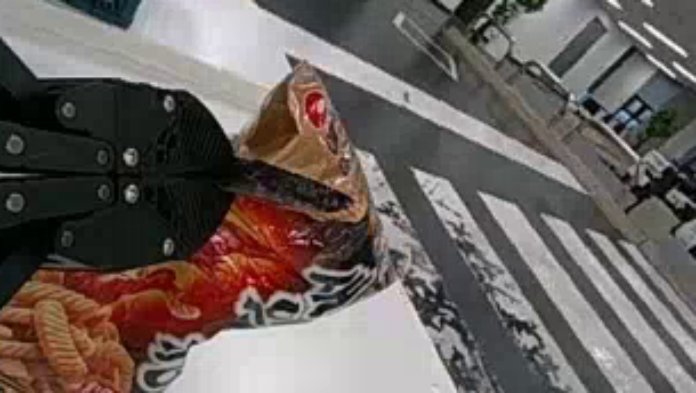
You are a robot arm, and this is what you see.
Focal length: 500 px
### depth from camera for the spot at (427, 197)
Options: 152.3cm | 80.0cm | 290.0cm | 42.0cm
290.0cm

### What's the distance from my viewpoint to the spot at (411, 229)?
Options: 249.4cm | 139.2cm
249.4cm

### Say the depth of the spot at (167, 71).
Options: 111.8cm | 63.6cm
63.6cm

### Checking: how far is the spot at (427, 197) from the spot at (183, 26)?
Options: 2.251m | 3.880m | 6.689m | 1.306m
2.251m

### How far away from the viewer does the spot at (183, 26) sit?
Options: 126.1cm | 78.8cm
78.8cm

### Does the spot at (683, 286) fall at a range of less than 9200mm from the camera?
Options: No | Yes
Yes

